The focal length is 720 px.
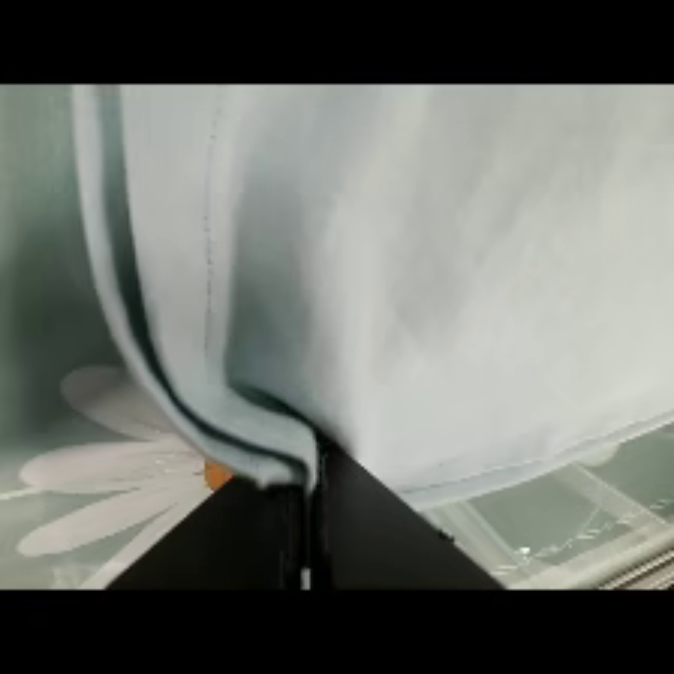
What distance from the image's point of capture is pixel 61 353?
12.4 centimetres

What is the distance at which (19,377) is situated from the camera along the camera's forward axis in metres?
0.123

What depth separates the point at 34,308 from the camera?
0.382 feet

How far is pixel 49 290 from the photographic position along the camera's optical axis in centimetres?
11.5

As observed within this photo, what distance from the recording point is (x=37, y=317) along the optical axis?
11.8 centimetres

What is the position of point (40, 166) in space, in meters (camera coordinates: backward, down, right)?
(-0.103, -0.026, -0.039)

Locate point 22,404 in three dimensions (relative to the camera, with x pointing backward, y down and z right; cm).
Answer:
(-12.7, 1.0, -5.1)

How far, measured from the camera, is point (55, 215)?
0.108 meters

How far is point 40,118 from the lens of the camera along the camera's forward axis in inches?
3.89

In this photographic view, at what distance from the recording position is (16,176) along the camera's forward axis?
0.102 m

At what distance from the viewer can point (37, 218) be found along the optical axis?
0.107m
